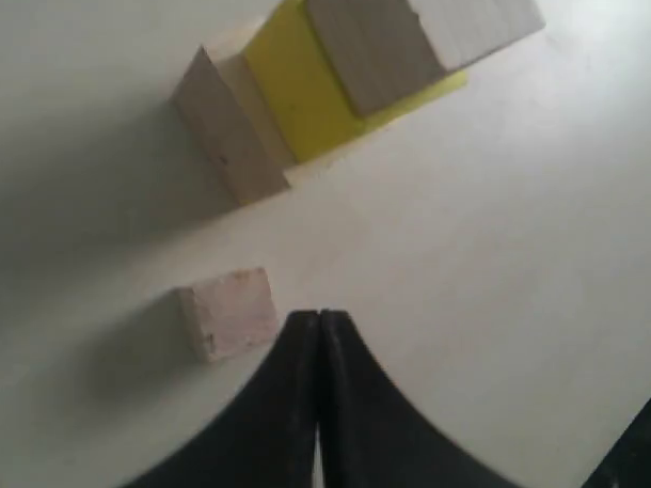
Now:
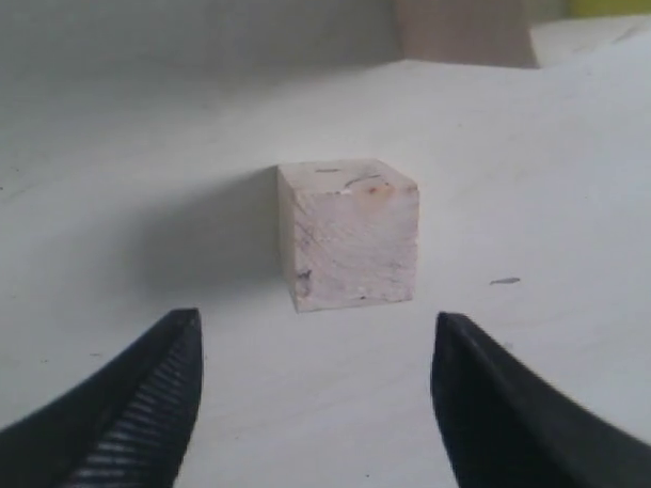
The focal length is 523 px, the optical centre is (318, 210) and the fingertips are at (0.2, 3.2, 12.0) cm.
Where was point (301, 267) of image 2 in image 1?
[206, 333]
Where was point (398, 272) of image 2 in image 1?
[267, 323]
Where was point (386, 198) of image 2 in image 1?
[247, 278]
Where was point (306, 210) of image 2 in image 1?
[201, 296]
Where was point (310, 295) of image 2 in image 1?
[216, 349]
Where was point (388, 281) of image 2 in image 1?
[263, 329]
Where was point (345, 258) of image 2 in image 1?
[232, 322]
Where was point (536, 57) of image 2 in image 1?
[288, 182]
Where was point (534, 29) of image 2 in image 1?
[284, 170]
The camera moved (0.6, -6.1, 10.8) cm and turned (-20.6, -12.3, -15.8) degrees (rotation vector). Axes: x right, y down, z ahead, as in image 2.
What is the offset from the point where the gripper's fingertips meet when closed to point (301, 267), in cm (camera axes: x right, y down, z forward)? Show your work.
Same point in image 1: (206, 333)
Lens distortion: small
Corrected for the turn = (206, 333) rotated by (20.6, 12.3, 15.8) degrees = (318, 125)
Shift in y = 125 - 267 = -142 px
Pixels from centre = 125 - 210 = -85 px
Depth = (focal length * move down - pixels from centre * move ahead) / shift = (523 * (-6.1) - (-85) * 10.8) / (-142) = (-3190.3 - (-918)) / (-142) = -2272.3 / (-142) = 16.0 cm
Right of the camera = (x - centre x) * depth / focal length = (301 - 318) * 16.0 / 523 = -0.5 cm
Down from the camera = (y - centre y) * depth / focal length = (267 - 210) * 16.0 / 523 = 1.7 cm
Offset = (right, down, depth) - fingertips = (-0.5, 1.7, 16.0) - (0.2, 3.2, 12.0) = (-0.7, -1.5, 4.0) cm
Would closing now pinch that exact spot? no
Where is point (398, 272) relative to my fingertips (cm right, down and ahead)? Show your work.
Same point in image 1: (267, 323)
Lens distortion: small
Corrected for the turn = (267, 323) rotated by (20.6, 12.3, 15.8) degrees = (377, 132)
Shift in y = 132 - 272 = -140 px
Pixels from centre = 132 - 210 = -78 px
Depth = (focal length * move down - pixels from centre * move ahead) / shift = (523 * (-6.1) - (-78) * 10.8) / (-140) = (-3190.3 - (-842.4)) / (-140) = -2347.9 / (-140) = 16.8 cm
Right of the camera = (x - centre x) * depth / focal length = (398 - 318) * 16.8 / 523 = 2.6 cm
Down from the camera = (y - centre y) * depth / focal length = (272 - 210) * 16.8 / 523 = 2.0 cm
Offset = (right, down, depth) - fingertips = (2.6, 2.0, 16.8) - (0.2, 3.2, 12.0) = (2.4, -1.2, 4.8) cm
Would closing now pinch that exact spot? no
